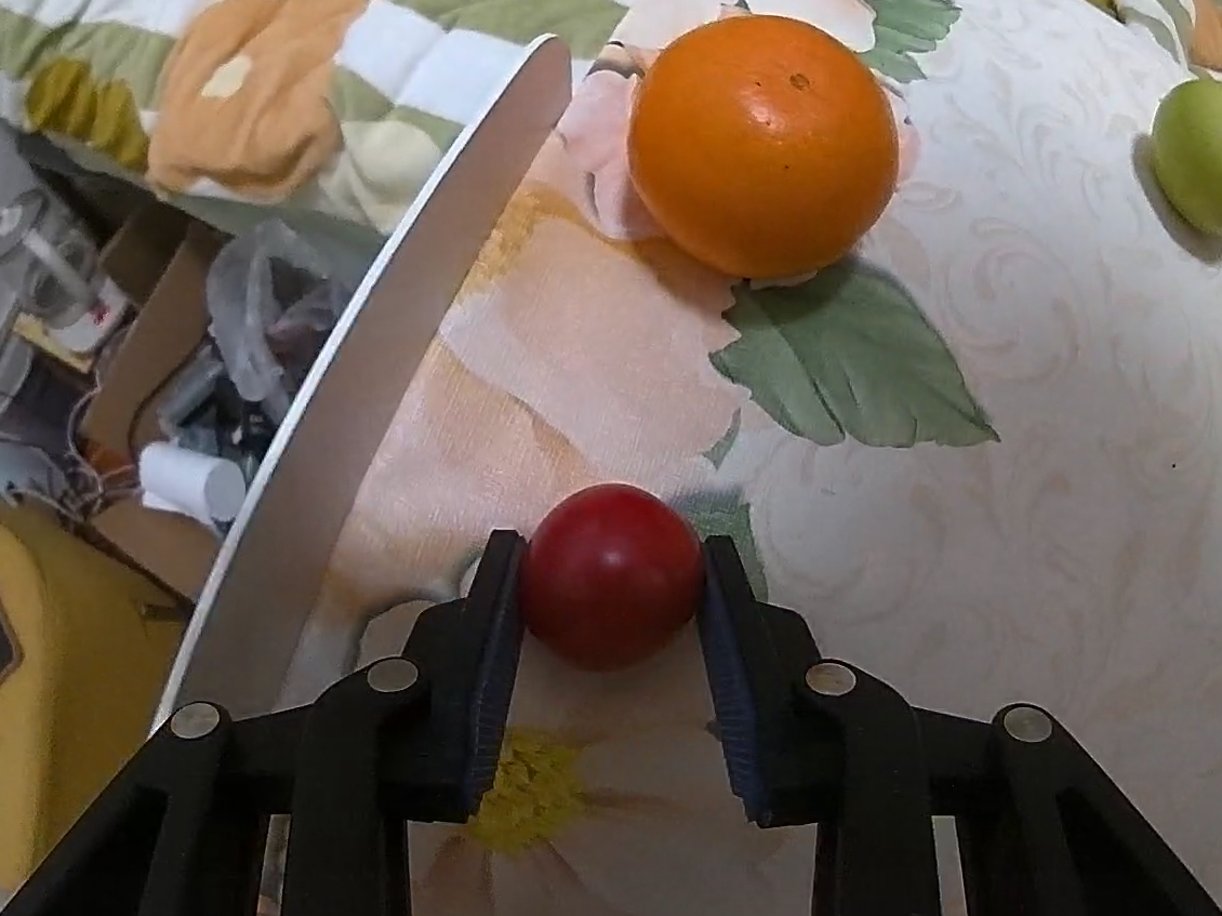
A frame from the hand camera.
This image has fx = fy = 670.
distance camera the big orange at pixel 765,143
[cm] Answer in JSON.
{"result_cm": 11.3}
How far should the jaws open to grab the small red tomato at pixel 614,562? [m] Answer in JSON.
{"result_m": 0.031}
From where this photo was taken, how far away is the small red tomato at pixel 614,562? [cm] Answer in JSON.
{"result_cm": 10.1}
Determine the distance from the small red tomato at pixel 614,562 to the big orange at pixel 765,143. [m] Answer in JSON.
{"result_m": 0.078}
